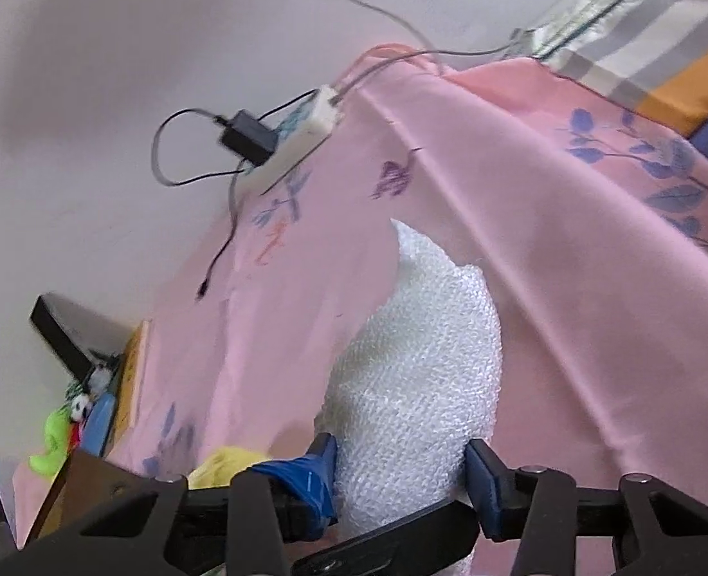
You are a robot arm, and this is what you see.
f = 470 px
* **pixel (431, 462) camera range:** 0.119 m.
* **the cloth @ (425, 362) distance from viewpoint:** 0.136 m.
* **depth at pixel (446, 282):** 0.143 m.
